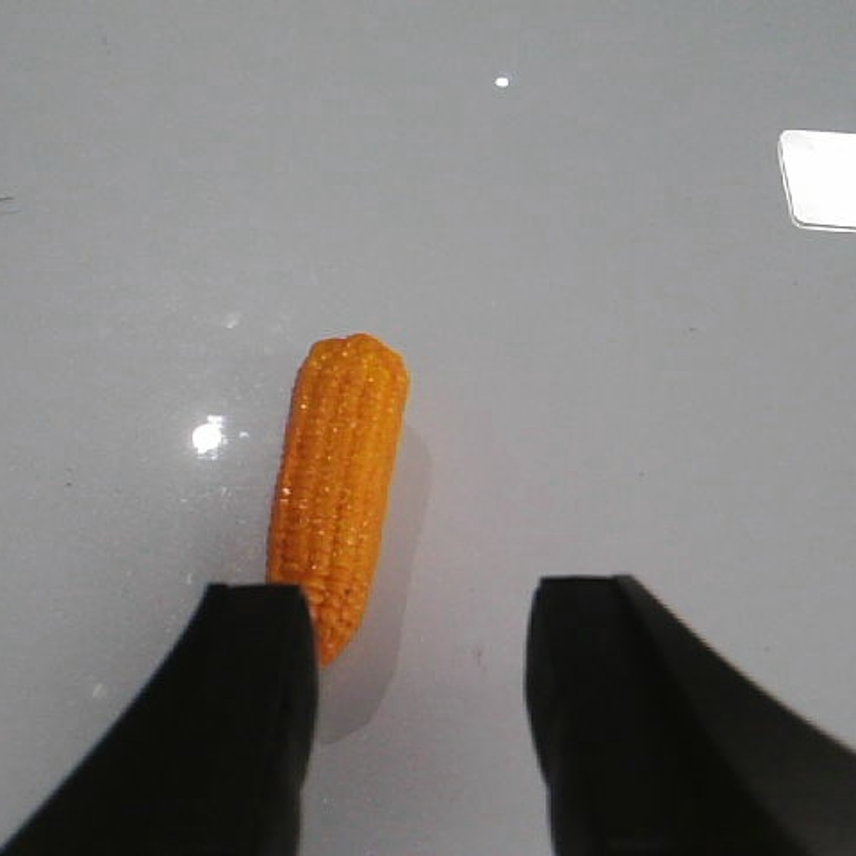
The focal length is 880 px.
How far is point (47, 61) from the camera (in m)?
0.518
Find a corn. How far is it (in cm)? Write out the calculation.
Location: (348, 396)
Edges: (278, 487), (386, 506)
Size in pixels = √((386 − 278)² + (506 − 487)²) = 110 px
Physical size ≈ 4.2 cm
Distance from the camera = focal length × physical size ÷ size in pixels = 880 × 4.2 ÷ 110 = 33.6 cm
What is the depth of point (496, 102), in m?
0.504
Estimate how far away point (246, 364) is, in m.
0.401
